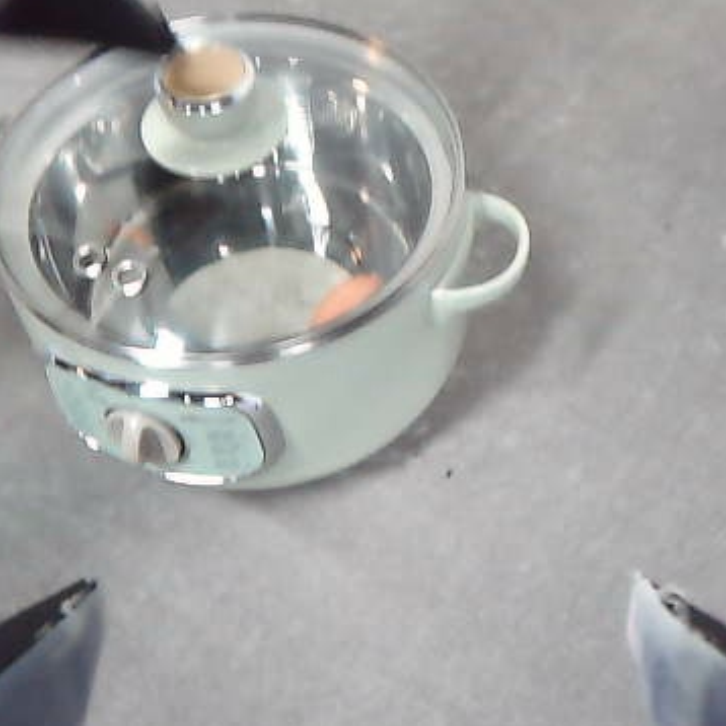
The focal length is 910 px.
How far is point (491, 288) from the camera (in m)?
0.43
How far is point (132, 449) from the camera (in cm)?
43.0
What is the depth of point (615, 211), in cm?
61.6
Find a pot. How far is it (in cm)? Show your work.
Position in the image: (331, 400)
Opposite edges: (48, 379), (449, 107)
Size in pixels = sqrt((449 - 48)^2 + (379 - 107)^2) = 485 px
True size ≈ 24.5 cm
Depth = focal length * true size / size in pixels = 910 * 24.5 / 485 = 46.0 cm
